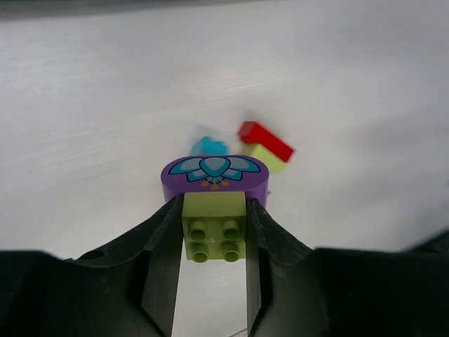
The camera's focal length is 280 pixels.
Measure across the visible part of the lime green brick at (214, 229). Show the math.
True size: about 3.4 cm
Opposite edges: (214, 192), (214, 259)
Apparent size = 259 - 192 = 67 px
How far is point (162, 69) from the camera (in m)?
0.288
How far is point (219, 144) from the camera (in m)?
0.296
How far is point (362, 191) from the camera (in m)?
0.424
